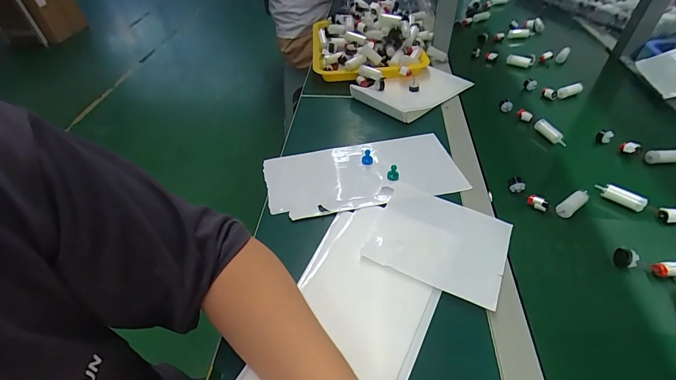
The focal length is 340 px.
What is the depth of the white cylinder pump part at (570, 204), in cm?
49.6
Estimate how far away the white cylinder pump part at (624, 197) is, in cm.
50.1
